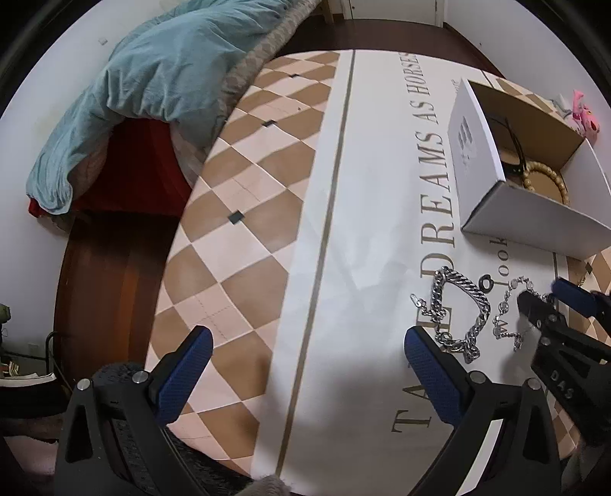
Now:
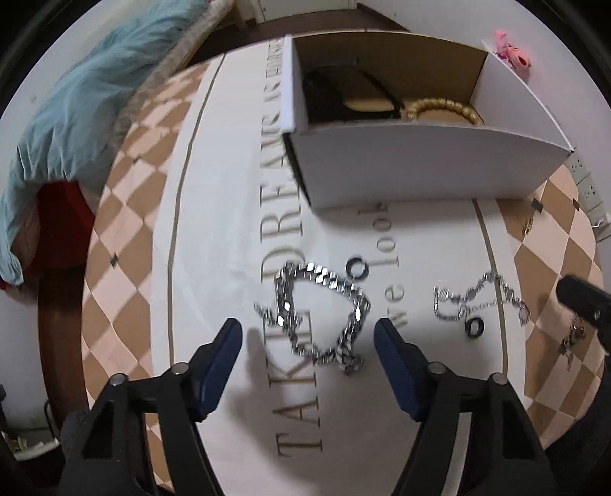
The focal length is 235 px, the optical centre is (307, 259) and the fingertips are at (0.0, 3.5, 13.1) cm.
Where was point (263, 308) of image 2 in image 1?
[419, 299]
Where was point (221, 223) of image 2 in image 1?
[386, 217]
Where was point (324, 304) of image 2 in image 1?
[462, 304]
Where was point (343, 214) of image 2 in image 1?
[481, 240]
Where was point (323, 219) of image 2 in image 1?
[468, 240]
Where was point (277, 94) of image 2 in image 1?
[423, 113]
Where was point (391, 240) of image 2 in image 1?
[507, 268]
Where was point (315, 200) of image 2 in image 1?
[470, 226]
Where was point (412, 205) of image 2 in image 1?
[520, 246]
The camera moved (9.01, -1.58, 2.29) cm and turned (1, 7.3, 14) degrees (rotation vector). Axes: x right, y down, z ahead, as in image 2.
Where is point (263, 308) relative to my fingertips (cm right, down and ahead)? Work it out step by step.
Match in image 1: (419, 299)
Lens distortion: too large to triangulate
Depth by eye ≈ 13.7 cm
Right of the camera = (x − centre x) × depth ÷ focal length = (263 − 307) × 13.7 ÷ 235 = -2.6 cm
Down from the camera = (y − centre y) × depth ÷ focal length = (308 − 259) × 13.7 ÷ 235 = 2.9 cm
Offset = (right, down, depth) − fingertips = (-2.6, 2.9, 13.7) − (0.0, 3.5, 13.1) = (-2.6, -0.6, 0.6) cm
Between the fingers? maybe
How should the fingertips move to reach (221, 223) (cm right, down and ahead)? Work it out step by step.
Match in image 1: (386, 217)
Lens distortion: small
With the camera's turn undone = (386, 217) rotated by (-1, -7.3, -14) degrees = (343, 209)
Disparity in x = 343 − 221 = 122 px
Pixels from centre = 343 − 307 = 36 px
Depth = (focal length × move right − pixels from centre × move ahead) ÷ disparity = (235 × 9.01 − 36 × 2.29) ÷ 122 = (2117.35 − 82.44) ÷ 122 = 2034.91 ÷ 122 = 16.7 cm
Right of the camera ≈ -6.4 cm
Down from the camera ≈ -2.7 cm
Offset = (right, down, depth) − fingertips = (-6.4, -2.7, 16.7) − (0.0, 3.5, 13.1) = (-6.4, -6.2, 3.6) cm
Between the fingers? no
